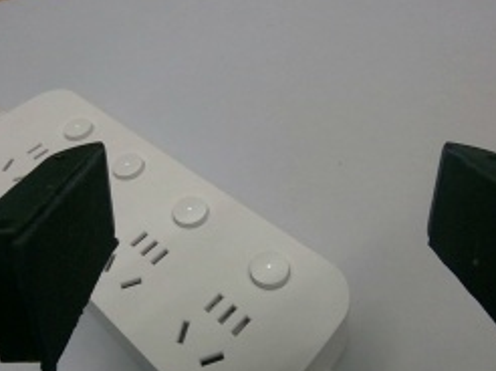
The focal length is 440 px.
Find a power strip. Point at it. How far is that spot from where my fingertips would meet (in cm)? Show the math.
Where the fingertips would meet: at (281, 195), depth: about 11.2 cm
Power strip: at (218, 297), depth: about 15.6 cm
Ahead = object depth - fingertip depth = 15.6 - 11.2 = 4.4 cm
Right of the fingertips: about -1.8 cm
Down from the fingertips: about 3.7 cm
Total distance = sqrt(ahead^2 + right^2 + down^2) = sqrt(4.4^2 + (-1.8)^2 + 3.7^2) = 6.0 cm
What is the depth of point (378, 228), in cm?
20.4
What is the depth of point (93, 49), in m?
0.342
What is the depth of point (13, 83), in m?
0.320
